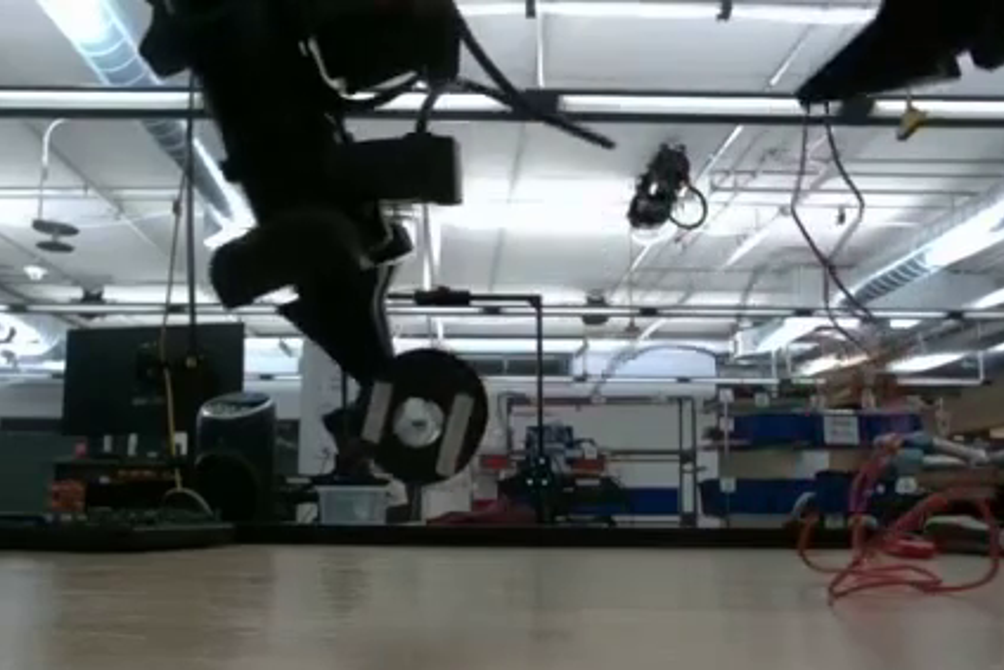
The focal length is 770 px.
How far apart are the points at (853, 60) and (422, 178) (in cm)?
24.9
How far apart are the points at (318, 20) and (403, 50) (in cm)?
4.4
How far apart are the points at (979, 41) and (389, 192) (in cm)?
27.0
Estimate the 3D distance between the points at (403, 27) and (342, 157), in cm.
7.2
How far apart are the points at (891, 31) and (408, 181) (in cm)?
26.8
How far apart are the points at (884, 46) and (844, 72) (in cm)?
2.2
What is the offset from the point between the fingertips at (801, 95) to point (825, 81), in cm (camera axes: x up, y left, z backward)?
0.1, -0.6, 1.7
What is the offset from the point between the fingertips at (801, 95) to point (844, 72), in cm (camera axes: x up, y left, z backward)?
0.1, -1.1, 2.7
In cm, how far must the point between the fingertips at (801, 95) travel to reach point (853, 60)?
3.6
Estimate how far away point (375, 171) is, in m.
0.376
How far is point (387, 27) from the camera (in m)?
0.377
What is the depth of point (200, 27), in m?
0.369
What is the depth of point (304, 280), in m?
0.385
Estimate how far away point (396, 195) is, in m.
0.379
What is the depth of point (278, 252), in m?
0.323
